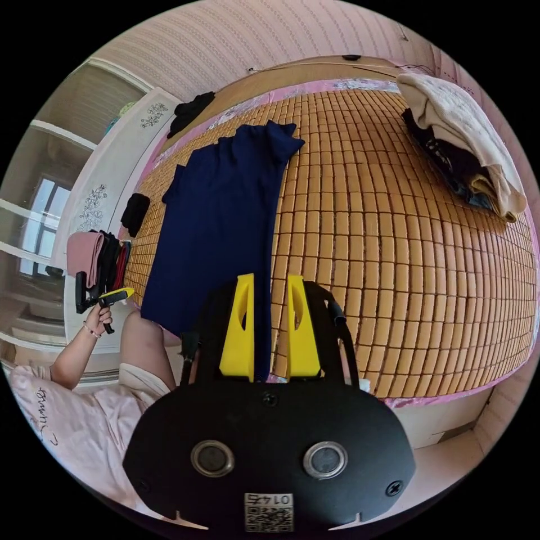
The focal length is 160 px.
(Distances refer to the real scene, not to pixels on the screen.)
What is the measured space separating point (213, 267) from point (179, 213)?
24.9cm

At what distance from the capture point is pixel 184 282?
340 mm

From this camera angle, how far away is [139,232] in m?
0.563

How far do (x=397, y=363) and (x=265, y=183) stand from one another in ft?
1.279

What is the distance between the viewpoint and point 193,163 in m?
0.426

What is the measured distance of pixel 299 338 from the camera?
71 millimetres

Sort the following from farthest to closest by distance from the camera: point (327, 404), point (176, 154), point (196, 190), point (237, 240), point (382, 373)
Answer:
point (176, 154) > point (196, 190) > point (237, 240) > point (382, 373) > point (327, 404)

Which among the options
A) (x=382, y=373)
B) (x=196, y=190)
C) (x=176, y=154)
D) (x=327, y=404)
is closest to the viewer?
(x=327, y=404)

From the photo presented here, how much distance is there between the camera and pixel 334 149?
0.774ft

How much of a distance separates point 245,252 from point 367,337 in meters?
0.242

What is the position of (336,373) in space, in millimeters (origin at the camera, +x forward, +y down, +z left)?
(55, 40, -27)

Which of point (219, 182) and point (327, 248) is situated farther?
point (219, 182)

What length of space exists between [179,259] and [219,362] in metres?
0.381

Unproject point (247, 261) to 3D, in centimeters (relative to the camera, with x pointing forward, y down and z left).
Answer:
(27.6, -2.7, 4.2)

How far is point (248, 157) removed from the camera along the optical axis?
32.0 cm

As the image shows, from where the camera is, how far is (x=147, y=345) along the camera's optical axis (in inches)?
15.49

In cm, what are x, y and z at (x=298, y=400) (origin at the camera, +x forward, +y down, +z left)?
(4.3, 4.1, -0.9)

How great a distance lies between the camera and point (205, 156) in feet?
1.339

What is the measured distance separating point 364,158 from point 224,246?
323mm

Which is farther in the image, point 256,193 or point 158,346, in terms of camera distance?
point 158,346

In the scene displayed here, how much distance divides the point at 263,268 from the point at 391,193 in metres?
0.250

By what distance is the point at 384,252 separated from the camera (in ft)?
0.618

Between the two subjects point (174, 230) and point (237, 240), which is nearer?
point (237, 240)
